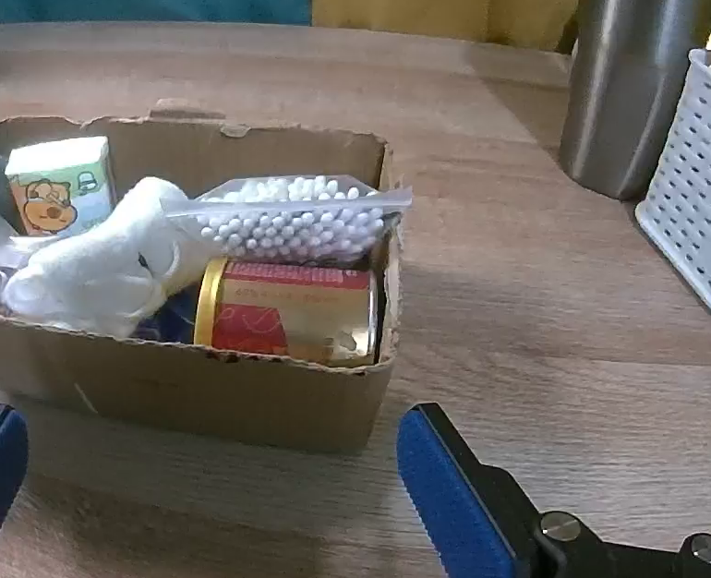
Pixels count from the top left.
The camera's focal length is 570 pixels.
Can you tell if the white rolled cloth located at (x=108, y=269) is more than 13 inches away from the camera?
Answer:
No
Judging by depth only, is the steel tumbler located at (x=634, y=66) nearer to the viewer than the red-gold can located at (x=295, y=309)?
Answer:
No
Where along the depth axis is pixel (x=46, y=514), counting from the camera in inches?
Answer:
Roughly 7.3 inches
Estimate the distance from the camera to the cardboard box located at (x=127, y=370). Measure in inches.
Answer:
Roughly 7.0 inches
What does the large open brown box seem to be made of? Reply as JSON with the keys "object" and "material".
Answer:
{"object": "open brown box", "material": "cardboard"}
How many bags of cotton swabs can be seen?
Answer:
There is one bag of cotton swabs.
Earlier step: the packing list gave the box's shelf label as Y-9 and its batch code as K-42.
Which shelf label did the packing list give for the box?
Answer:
The packing list gave the shelf label as Y-9.
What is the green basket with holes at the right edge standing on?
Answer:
The basket is white; it's on a wooden-looking table.
